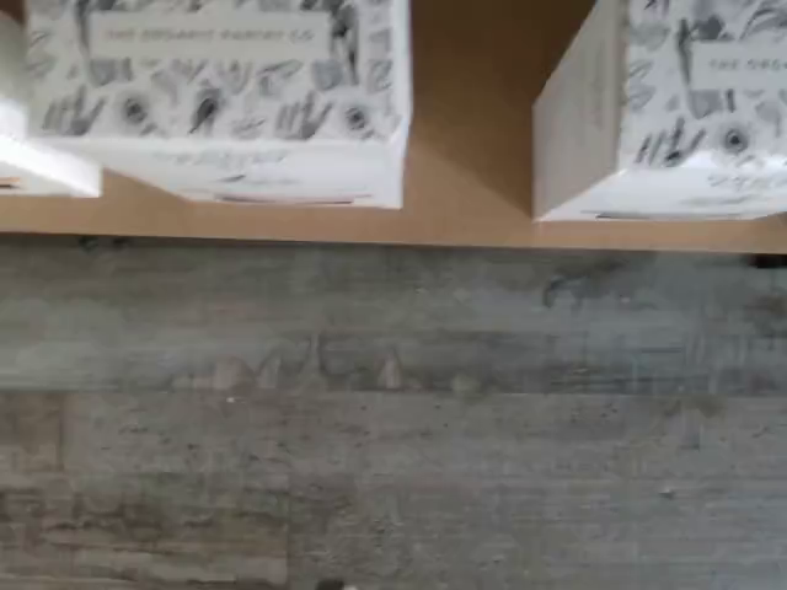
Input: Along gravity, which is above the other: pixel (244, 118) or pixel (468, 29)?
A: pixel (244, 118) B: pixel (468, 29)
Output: A: pixel (244, 118)
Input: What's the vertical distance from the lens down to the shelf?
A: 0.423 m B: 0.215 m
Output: A: 0.423 m
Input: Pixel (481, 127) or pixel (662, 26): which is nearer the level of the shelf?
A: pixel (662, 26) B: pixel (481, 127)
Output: B: pixel (481, 127)
